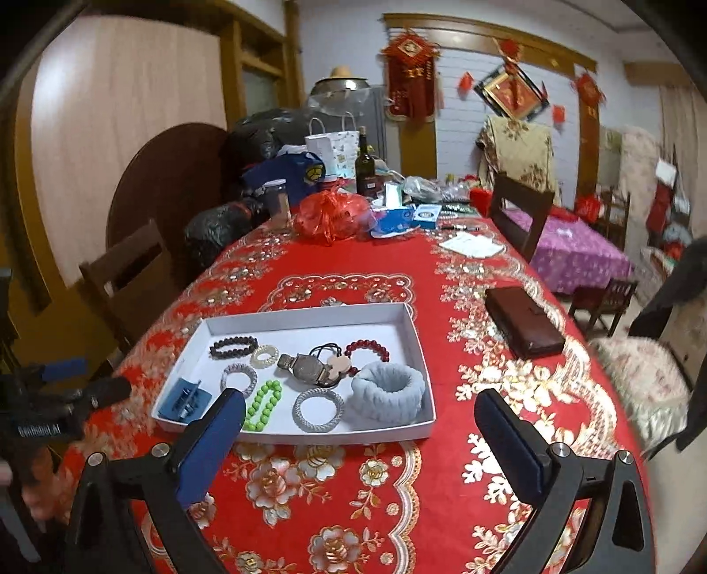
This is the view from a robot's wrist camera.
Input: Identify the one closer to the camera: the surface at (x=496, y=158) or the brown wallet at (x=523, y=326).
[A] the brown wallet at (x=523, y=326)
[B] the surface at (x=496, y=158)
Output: [A] the brown wallet at (x=523, y=326)
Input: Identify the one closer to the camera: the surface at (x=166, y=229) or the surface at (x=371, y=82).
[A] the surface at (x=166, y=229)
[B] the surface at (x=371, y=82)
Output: [A] the surface at (x=166, y=229)
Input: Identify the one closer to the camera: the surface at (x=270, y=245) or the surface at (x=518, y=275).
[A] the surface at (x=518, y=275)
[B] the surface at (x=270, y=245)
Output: [A] the surface at (x=518, y=275)
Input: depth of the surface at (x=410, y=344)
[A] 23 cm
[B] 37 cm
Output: [B] 37 cm
